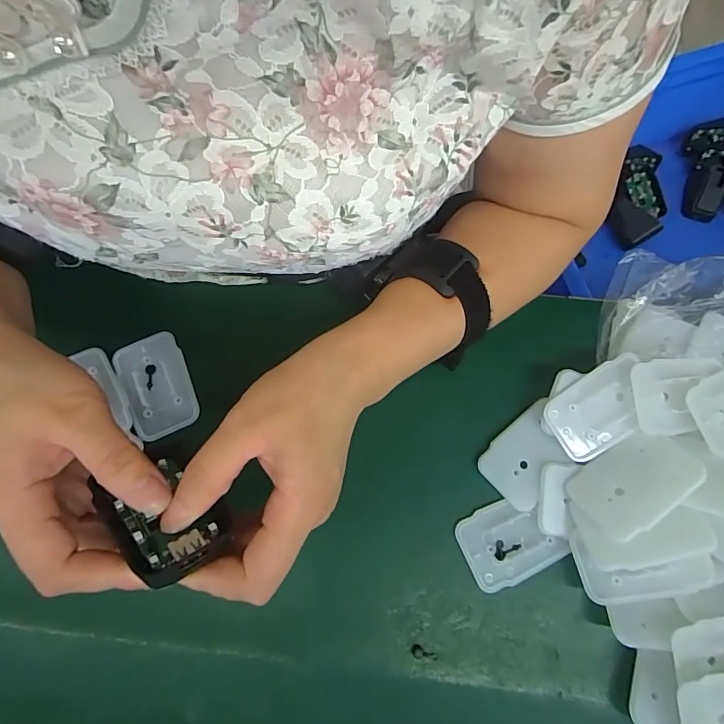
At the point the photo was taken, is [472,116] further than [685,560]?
No

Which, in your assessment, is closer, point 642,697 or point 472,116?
point 472,116

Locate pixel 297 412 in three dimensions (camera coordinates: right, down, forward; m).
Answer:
(-0.028, 0.022, 0.192)

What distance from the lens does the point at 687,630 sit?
9.41 inches

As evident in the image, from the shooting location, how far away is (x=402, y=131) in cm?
17.9

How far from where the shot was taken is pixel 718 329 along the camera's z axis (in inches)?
11.31

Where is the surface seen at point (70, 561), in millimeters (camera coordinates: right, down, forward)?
(-118, 81, 180)

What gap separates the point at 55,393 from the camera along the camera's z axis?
0.642 ft

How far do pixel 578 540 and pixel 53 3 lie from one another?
328 mm

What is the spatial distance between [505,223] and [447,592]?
22.3 cm

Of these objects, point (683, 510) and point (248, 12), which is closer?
point (248, 12)

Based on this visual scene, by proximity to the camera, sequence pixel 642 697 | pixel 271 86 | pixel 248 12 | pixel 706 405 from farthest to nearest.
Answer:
pixel 706 405 → pixel 642 697 → pixel 271 86 → pixel 248 12

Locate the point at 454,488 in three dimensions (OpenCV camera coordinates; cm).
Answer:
(5.8, 8.0, 28.2)

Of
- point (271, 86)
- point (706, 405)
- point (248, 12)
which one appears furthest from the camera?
point (706, 405)

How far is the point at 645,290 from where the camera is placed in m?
0.303

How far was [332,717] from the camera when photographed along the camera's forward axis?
9.71 inches

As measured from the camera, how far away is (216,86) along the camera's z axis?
16.3 cm

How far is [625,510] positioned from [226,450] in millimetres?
223

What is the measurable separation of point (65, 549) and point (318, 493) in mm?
104

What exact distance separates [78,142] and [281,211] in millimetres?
78

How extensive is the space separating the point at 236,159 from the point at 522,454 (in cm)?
23.1

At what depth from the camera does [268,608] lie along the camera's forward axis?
26.4cm

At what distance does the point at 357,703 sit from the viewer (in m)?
0.249
